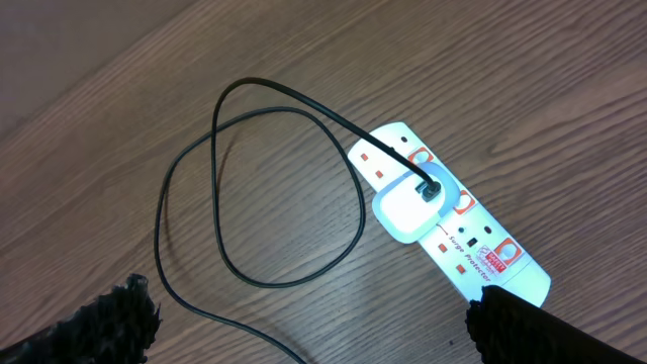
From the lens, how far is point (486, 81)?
328 mm

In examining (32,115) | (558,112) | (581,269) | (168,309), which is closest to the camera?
(581,269)

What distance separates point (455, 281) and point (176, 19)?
460 millimetres

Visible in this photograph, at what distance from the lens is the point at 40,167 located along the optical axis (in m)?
0.438

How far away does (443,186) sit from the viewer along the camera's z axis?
259mm

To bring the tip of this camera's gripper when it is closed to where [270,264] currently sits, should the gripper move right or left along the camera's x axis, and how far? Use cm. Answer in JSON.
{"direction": "left", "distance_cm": 5.2}

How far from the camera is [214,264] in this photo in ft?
1.157

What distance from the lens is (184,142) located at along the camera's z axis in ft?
1.292

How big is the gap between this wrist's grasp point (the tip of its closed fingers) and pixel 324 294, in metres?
0.239

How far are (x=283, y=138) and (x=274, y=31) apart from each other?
0.454 feet

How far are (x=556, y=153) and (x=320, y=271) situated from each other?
9.74 inches

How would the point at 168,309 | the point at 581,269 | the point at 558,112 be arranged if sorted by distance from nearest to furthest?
1. the point at 581,269
2. the point at 558,112
3. the point at 168,309

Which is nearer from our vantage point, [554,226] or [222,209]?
[554,226]

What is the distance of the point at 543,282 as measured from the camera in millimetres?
260

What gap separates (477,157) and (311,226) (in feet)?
0.579

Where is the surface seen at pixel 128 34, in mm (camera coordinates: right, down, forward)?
(-255, -194, 432)

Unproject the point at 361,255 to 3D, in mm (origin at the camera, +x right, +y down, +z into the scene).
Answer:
(40, 73, 321)

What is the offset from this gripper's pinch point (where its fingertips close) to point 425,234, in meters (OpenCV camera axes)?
(0.092, 0.012, 0.192)

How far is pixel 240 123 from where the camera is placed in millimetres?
382

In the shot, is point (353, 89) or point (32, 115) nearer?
point (353, 89)

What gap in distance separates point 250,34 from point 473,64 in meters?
0.262

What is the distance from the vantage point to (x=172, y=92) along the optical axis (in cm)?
41.3

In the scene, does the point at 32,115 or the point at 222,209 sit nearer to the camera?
the point at 222,209

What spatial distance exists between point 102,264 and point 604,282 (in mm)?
508

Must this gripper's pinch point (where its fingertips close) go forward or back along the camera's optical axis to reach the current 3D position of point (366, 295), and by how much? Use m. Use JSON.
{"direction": "forward", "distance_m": 0.217}

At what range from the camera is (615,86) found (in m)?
0.301

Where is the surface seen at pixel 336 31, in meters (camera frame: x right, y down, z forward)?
(0.018, -0.172, 0.379)
